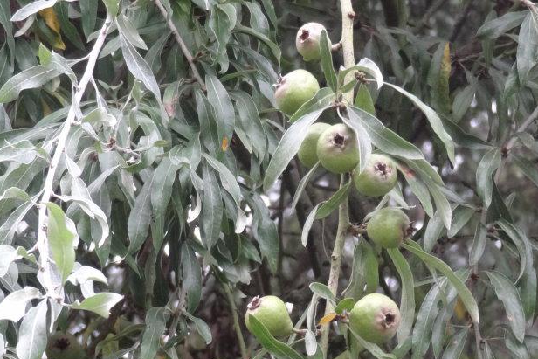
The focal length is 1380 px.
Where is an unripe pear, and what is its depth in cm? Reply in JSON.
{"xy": [338, 148], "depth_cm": 78.7}
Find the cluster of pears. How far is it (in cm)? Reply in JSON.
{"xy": [379, 228], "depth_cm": 80.4}
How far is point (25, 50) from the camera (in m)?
1.038
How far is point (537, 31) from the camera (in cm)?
97.9
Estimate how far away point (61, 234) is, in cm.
73.7
